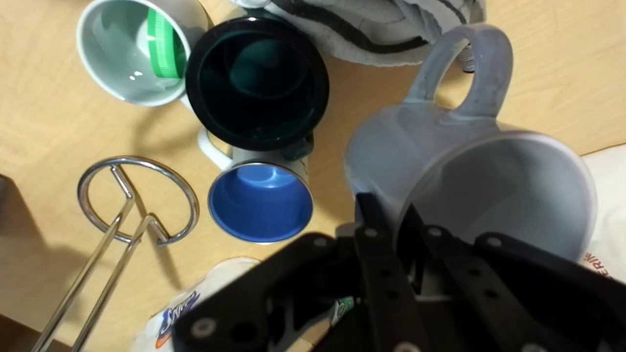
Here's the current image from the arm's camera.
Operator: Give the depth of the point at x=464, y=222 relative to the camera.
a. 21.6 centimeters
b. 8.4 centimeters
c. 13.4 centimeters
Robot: a. 21.6 centimeters
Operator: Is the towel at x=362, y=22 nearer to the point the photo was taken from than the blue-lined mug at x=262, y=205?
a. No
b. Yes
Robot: b. Yes
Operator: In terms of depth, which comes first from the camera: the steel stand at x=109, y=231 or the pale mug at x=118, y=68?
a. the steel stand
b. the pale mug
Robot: b. the pale mug
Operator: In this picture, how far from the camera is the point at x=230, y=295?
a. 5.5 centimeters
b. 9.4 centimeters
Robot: b. 9.4 centimeters
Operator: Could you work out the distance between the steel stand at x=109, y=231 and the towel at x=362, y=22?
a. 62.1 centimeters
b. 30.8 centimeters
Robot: b. 30.8 centimeters
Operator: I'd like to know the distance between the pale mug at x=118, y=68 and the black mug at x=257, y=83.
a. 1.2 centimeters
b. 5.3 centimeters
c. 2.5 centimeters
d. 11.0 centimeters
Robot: d. 11.0 centimeters
